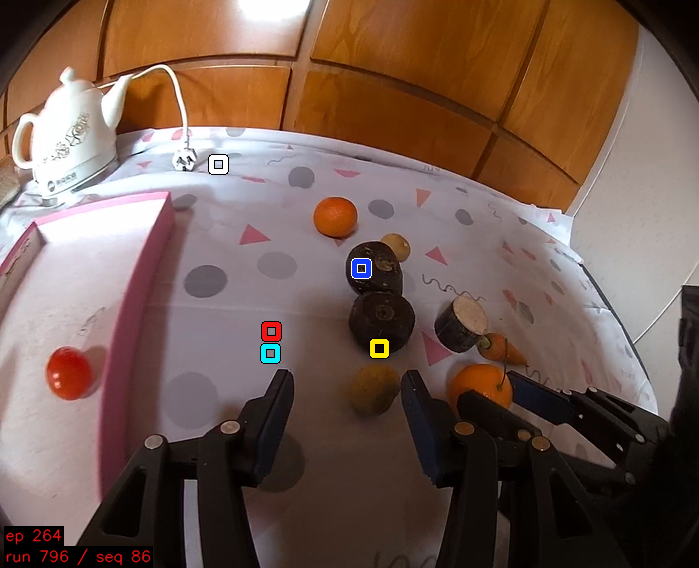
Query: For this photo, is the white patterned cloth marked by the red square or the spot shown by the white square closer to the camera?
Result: the white patterned cloth marked by the red square
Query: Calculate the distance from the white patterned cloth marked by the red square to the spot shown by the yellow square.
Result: around 6.6cm
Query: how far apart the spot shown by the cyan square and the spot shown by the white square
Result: around 29.3cm
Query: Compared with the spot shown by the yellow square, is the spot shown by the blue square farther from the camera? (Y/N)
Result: Y
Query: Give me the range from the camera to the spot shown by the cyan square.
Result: around 14.6cm
